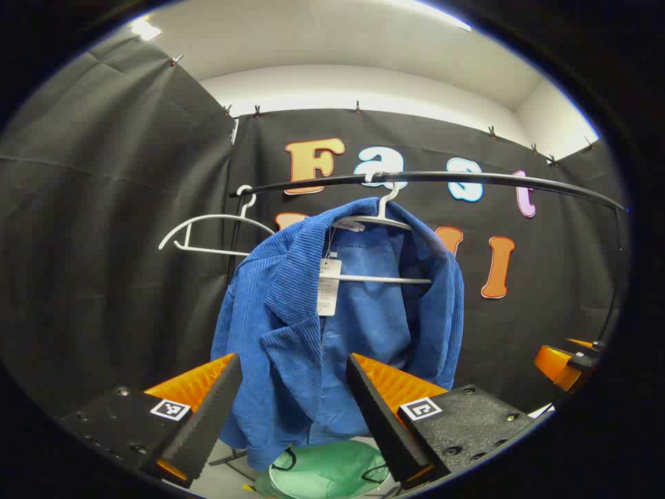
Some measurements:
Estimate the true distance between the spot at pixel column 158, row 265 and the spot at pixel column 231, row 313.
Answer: Around 53.2 cm.
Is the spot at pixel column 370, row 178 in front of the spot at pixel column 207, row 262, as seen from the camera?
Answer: Yes.
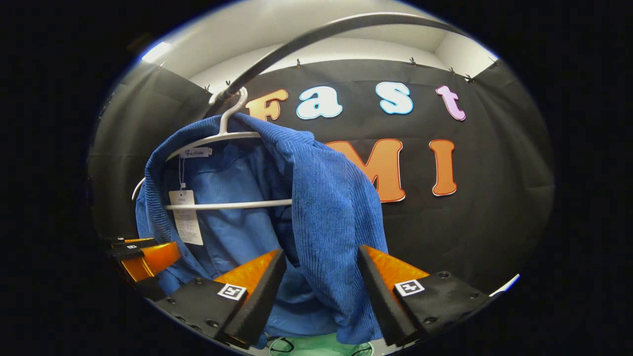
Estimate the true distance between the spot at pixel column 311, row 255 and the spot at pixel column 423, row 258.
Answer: Around 86.4 cm.
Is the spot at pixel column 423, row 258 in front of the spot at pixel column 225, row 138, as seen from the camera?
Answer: No.
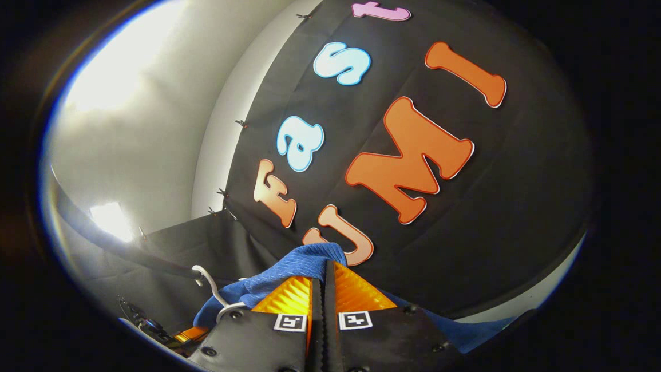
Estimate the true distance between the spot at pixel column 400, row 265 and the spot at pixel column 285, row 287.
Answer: Around 68.7 cm.
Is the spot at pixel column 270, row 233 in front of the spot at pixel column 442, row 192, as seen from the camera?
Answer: No.
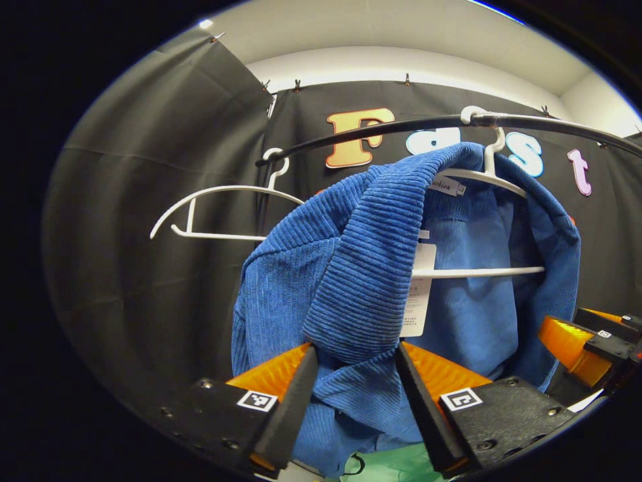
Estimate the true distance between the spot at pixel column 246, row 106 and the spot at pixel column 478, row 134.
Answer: Around 95.9 cm.
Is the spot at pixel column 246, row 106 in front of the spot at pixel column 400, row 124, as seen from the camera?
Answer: No.
